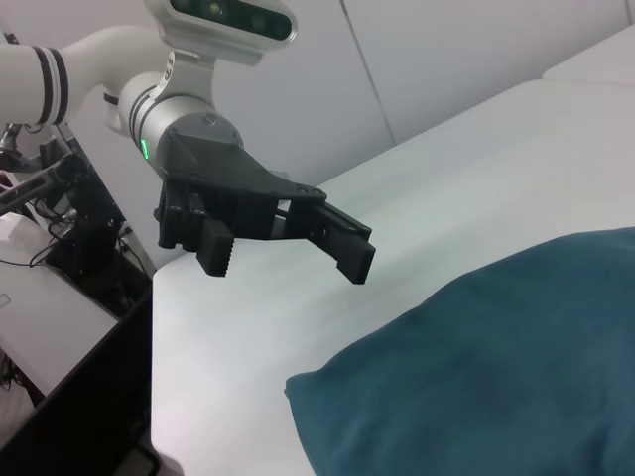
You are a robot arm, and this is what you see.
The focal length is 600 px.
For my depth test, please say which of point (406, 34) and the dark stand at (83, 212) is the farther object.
The dark stand at (83, 212).

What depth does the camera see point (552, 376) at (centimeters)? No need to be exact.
About 32 centimeters.

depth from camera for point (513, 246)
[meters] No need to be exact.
About 0.47 meters.

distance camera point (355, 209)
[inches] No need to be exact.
About 27 inches.

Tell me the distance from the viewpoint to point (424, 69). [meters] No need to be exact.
About 0.87 meters.

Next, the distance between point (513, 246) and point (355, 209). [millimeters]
About 244 millimeters.

